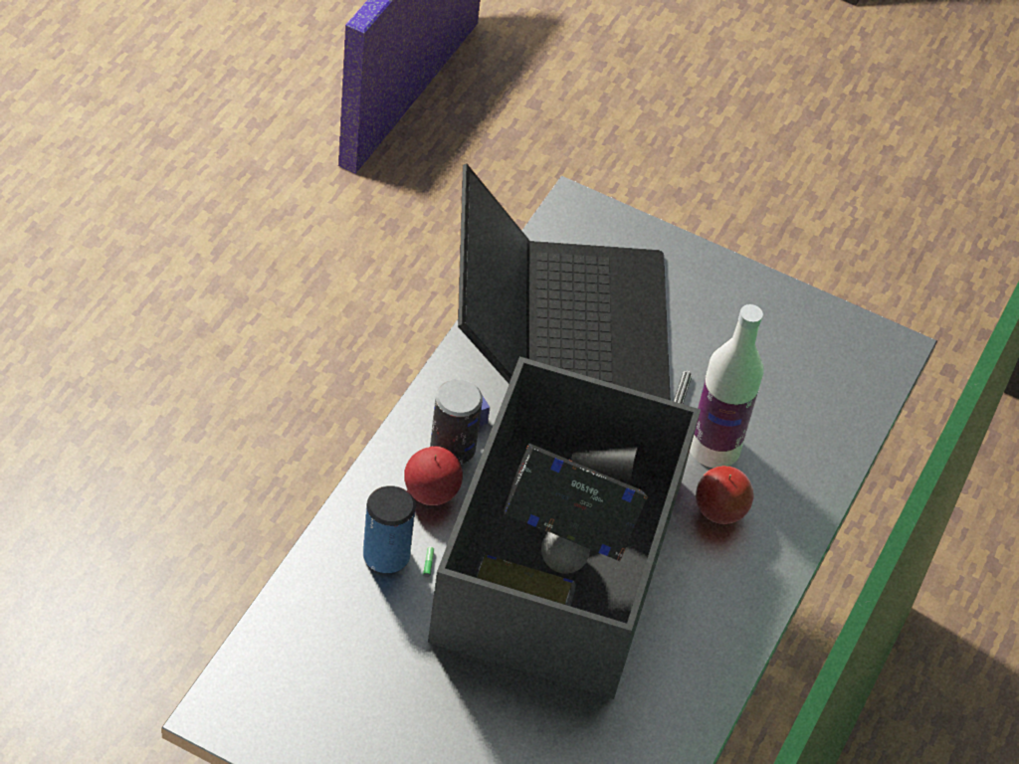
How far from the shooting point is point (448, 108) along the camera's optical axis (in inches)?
181.56

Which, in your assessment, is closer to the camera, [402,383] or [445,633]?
[445,633]

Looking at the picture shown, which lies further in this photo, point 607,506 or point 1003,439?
point 1003,439

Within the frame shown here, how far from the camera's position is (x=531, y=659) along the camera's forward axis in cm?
298.8

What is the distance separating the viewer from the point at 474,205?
3.331 meters

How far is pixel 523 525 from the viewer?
316.2cm

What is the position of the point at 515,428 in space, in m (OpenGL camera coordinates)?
(0.009, -0.066, -3.243)

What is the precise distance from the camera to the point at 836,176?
15.079 ft

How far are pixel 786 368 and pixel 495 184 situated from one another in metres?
1.243

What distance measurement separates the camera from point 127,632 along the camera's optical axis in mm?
3770

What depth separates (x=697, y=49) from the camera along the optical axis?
15.729 ft

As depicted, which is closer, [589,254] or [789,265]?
[589,254]

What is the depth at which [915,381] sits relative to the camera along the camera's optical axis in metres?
3.400

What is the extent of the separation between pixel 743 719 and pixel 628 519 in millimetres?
883

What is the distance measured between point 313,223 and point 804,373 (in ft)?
4.332

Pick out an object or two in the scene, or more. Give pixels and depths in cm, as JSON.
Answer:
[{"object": "bottle", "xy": [729, 394], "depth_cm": 312.9}]

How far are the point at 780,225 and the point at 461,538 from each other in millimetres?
1699

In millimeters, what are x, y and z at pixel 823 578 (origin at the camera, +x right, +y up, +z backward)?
(550, -345, -3972)
